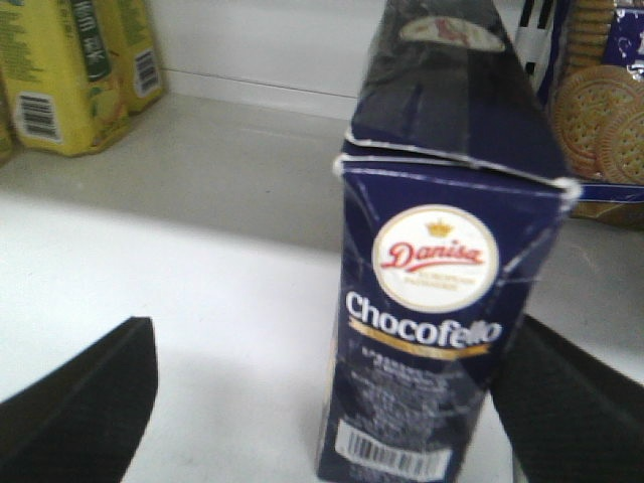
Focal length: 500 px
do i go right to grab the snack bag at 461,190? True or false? True
